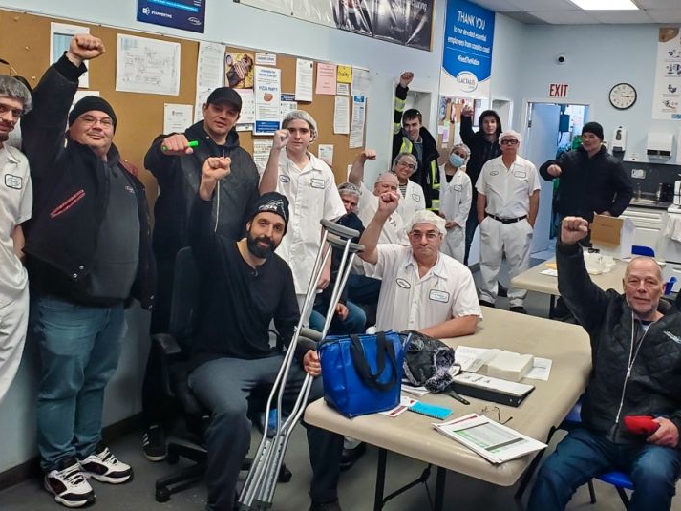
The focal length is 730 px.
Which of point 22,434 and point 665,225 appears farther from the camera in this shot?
point 665,225

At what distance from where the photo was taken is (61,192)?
2824mm

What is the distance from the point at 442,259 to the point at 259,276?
2.94 feet

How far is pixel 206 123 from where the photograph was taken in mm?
3521

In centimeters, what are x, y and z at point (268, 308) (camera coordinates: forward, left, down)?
(319, 31, 23)

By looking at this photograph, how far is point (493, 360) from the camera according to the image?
2826 mm

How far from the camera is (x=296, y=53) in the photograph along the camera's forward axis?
15.0ft

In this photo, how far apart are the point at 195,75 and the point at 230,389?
1725mm

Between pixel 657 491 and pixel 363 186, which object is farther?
pixel 363 186

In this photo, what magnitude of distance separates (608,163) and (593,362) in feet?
12.4

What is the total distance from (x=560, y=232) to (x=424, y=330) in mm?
723

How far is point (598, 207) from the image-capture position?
6387mm

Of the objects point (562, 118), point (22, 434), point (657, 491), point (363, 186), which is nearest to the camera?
point (657, 491)

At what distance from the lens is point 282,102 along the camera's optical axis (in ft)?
14.6

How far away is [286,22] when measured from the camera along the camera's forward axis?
14.6ft

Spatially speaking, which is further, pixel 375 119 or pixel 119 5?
pixel 375 119

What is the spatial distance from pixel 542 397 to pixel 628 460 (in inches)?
19.1

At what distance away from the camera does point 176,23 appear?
3.58 metres

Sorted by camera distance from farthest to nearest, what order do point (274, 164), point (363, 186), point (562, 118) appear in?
1. point (562, 118)
2. point (363, 186)
3. point (274, 164)

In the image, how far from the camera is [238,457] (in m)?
2.78

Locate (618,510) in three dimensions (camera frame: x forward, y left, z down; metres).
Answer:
(3.30, -1.23, 1.13)

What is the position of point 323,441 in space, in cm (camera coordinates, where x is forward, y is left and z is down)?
(292, 7, 75)

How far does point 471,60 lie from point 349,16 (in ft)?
8.77
